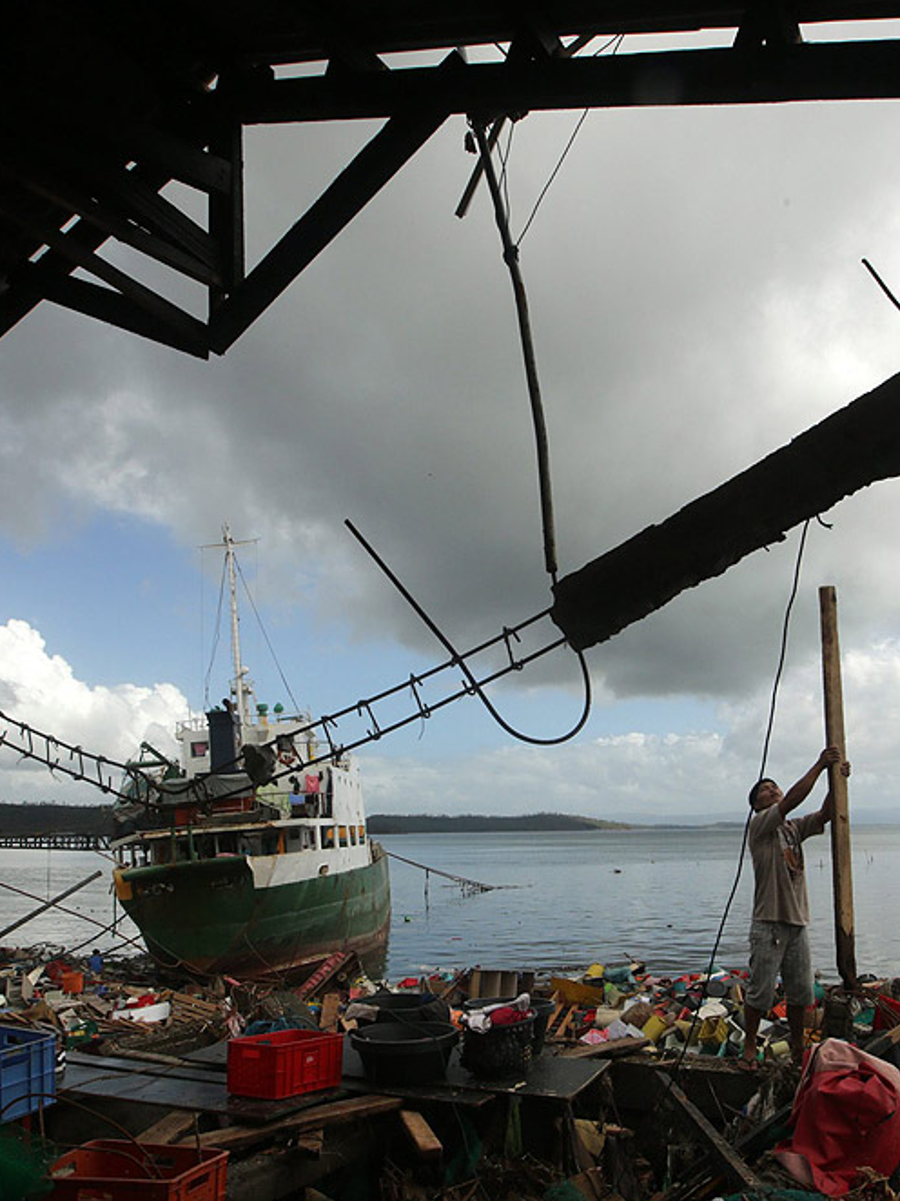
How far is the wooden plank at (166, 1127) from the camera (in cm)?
539.5
